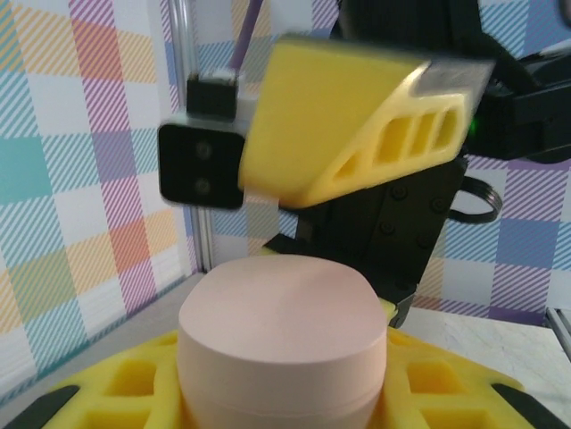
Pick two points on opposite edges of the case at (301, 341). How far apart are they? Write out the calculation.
Actual size: about 3.4 cm
Opposite edges: (177, 341), (386, 341)
Size in pixels = 386 - 177 = 209 px
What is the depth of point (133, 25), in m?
0.660
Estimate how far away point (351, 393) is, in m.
0.052
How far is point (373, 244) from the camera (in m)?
0.149
